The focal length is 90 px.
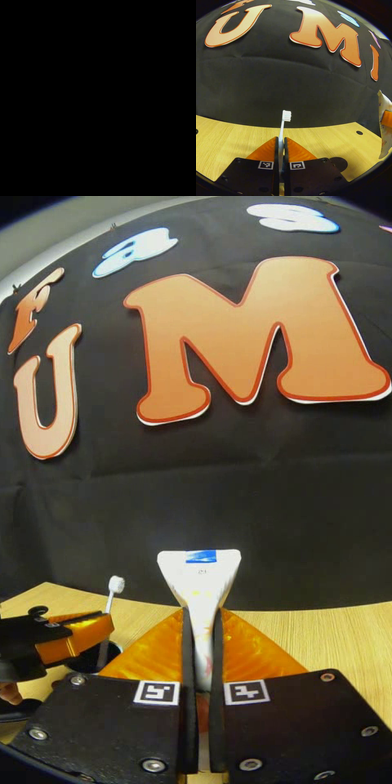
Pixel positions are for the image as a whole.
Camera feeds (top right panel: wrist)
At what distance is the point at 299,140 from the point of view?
327mm

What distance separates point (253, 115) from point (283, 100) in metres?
0.15

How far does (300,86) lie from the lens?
12.61 inches

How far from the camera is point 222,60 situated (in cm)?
22.1

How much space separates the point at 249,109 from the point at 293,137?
230 mm

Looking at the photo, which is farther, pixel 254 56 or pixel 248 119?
pixel 248 119

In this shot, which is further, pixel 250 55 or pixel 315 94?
pixel 315 94

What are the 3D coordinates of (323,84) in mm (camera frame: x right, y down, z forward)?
(120, -61, 336)

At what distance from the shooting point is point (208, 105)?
26.4cm

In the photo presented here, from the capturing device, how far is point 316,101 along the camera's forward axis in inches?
14.15

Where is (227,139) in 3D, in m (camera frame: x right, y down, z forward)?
(-0.239, 0.179, 0.218)

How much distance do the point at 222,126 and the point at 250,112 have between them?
0.17m

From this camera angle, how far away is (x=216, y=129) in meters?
0.24

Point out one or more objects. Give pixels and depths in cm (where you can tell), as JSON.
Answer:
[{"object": "white toothbrush", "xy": [286, 116]}, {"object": "wooden desk", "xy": [220, 144], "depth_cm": 17.8}]

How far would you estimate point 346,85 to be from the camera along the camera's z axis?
360 millimetres

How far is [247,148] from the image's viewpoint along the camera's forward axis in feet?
0.71

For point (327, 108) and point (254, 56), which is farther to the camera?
point (327, 108)

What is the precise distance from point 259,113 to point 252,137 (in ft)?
0.37
